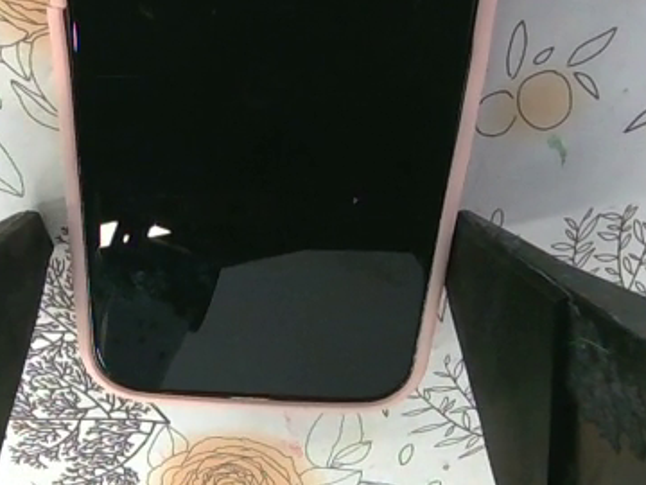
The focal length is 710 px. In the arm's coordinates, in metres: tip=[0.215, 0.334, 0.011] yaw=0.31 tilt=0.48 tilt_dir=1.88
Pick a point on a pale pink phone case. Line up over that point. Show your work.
Pale pink phone case: pixel (78, 272)
Where the gripper would land: (237, 232)
Offset right in the image ≈ -0.033 m
Offset up in the image ≈ -0.005 m
Image right, in the arm's axes = (cos(yaw), sin(yaw)) = (cos(0.31), sin(0.31)) = (0.952, 0.305)
Image up, in the arm's axes = (-sin(yaw), cos(yaw)) = (-0.305, 0.952)
Move = offset right * image right + offset up * image up = -0.033 * (0.952, 0.305) + (-0.005) * (-0.305, 0.952) = (-0.030, -0.015) m
New position = tip + move = (0.215, 0.334) + (-0.030, -0.015) = (0.185, 0.319) m
Length of the move = sqrt((-0.030)^2 + (-0.015)^2) = 0.034 m
Lined up before moving (within 0.02 m)? 0.034 >= 0.02, so no
